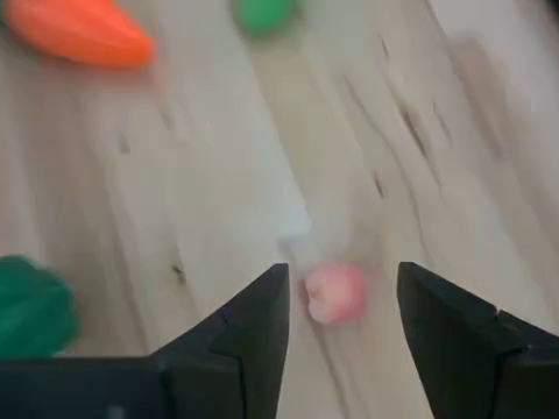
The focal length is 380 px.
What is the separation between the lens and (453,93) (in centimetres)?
23.3

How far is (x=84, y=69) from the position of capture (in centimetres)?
21.9

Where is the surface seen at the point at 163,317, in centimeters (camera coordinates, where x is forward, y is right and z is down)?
(18.8, -5.6, 5.3)

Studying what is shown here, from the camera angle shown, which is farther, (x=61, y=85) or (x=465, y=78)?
(x=465, y=78)

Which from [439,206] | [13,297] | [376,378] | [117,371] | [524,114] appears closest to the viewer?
[117,371]

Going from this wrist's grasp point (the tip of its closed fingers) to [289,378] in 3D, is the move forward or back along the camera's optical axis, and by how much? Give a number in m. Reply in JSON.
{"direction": "forward", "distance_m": 0.076}

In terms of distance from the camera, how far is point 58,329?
0.159 m

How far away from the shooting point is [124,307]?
18.8cm

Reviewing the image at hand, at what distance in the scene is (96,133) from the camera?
0.210m

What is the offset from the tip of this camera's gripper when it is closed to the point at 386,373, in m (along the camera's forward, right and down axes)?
(0.080, 0.035, 0.064)

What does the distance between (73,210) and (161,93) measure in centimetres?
7.8

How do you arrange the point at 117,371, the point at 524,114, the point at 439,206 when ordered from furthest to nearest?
the point at 524,114 → the point at 439,206 → the point at 117,371

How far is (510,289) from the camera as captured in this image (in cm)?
20.3

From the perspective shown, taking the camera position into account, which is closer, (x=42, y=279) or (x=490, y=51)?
(x=42, y=279)

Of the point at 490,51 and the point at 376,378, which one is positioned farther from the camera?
the point at 490,51

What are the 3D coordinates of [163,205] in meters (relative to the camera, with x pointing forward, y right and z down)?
(0.203, -0.060, -0.002)

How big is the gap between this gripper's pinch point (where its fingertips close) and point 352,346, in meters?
0.098

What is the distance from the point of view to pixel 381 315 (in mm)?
195

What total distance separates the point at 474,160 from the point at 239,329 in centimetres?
20.7

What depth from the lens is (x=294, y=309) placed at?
0.634ft

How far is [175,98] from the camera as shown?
0.219 metres

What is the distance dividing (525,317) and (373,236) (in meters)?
0.097

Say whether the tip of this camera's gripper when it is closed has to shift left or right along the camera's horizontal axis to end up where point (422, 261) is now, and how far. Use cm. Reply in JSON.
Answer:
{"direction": "right", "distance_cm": 6.0}

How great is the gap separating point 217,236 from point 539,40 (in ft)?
0.844

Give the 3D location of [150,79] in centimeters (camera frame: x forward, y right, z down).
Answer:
(22.1, -7.3, -7.4)

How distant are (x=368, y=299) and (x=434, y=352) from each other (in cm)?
12.0

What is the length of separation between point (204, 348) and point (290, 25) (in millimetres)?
225
